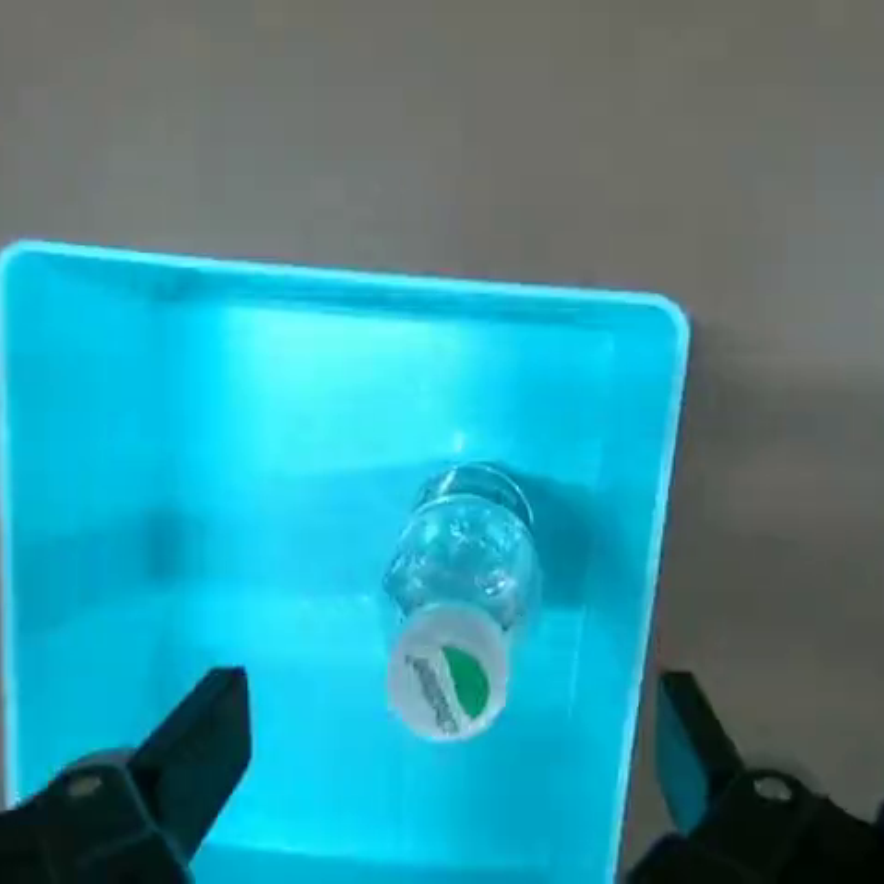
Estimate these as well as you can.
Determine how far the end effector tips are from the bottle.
76 millimetres.
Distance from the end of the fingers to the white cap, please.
24 millimetres.
